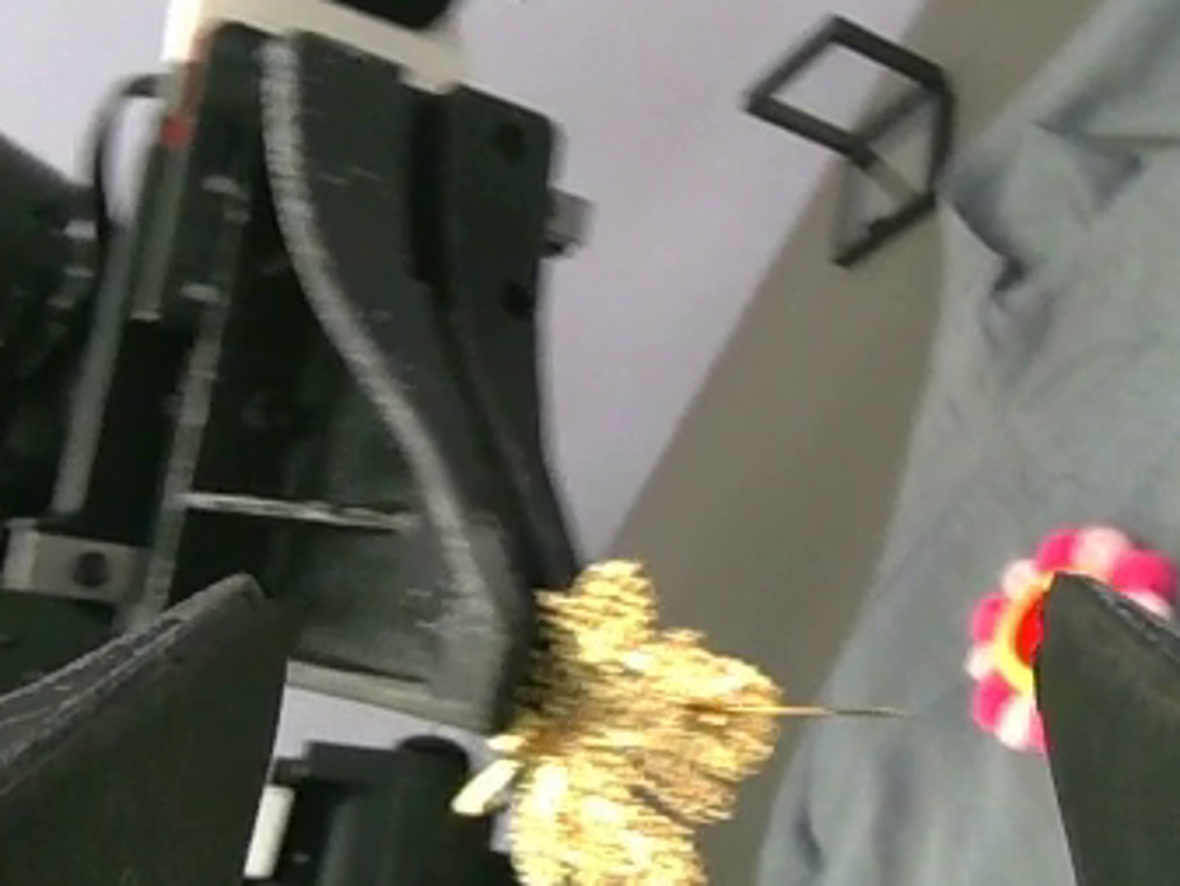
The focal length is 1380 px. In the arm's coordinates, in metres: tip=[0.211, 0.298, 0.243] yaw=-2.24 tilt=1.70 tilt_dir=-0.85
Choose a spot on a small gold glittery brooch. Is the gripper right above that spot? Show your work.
Small gold glittery brooch: at (635, 744)
Spot straight below the gripper: (671, 607)
Offset right in the picture ≈ -0.011 m
Offset up in the picture ≈ -0.010 m
Picture right, in the arm's axes = (cos(yaw), sin(yaw)) = (cos(-2.24), sin(-2.24)) = (-0.620, -0.784)
Picture up, in the arm's axes = (-sin(yaw), cos(yaw)) = (0.784, -0.620)
Move = offset right * picture right + offset up * picture up = -0.011 * (-0.620, -0.784) + (-0.010) * (0.784, -0.620) = (-0.001, 0.015) m
Target = tip + move = (0.211, 0.298) + (-0.001, 0.015) = (0.210, 0.313) m
Distance to move = sqrt((-0.001)^2 + 0.015^2) = 0.015 m
Lined up (within 0.02 m)? 0.015 < 0.02, so yes
